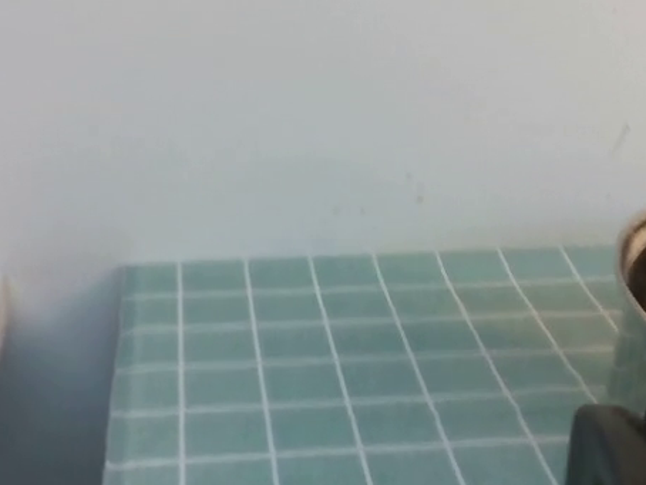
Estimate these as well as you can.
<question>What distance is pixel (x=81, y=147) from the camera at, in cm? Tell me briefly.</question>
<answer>The range from the camera to pixel (x=81, y=147) is 58.9 centimetres.</answer>
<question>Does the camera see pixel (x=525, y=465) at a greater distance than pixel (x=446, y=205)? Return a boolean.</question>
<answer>False</answer>
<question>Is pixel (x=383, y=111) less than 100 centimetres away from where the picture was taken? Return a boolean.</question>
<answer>True</answer>
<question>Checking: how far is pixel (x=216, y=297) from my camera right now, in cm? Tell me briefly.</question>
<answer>Pixel (x=216, y=297) lies at roughly 60.5 centimetres from the camera.</answer>
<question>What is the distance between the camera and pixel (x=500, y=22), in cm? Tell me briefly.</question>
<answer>Looking through the camera, pixel (x=500, y=22) is about 59.3 centimetres away.</answer>
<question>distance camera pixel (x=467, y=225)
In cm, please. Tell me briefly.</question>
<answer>The range from the camera to pixel (x=467, y=225) is 66.8 centimetres.</answer>
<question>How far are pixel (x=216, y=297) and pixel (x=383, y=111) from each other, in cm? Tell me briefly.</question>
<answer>Between pixel (x=216, y=297) and pixel (x=383, y=111), the distance is 17.7 centimetres.</answer>
